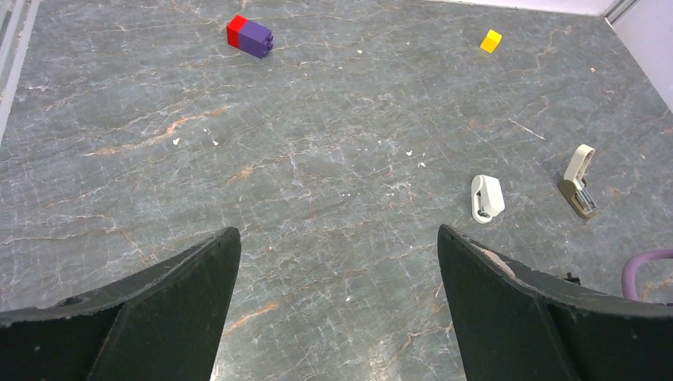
What depth does the camera see point (133, 194) at, in centimetres? Roughly is fine. Spell it out. Thirty-nine centimetres.
What's the depth to point (213, 133), in centimetres? Roughly is fine. Spell it out. Forty-five centimetres.
Is point (457, 252) or point (337, 100) the nearer one? Point (457, 252).
Is point (451, 145) farther from the camera than point (478, 59)? Answer yes or no. No.
What's the distance to point (350, 37) from the camera position, in centimetres? Roughly is fine. Spell it out. Fifty-eight centimetres.
I'd like to know the distance between point (457, 252) and point (350, 37). Use centimetres. Roughly is fine. Spell it out. Fifty-four centimetres.
Using depth, how far is point (213, 133) from point (451, 145), in centimetres? Roughly is fine. Spell it out. Thirty-four centimetres.
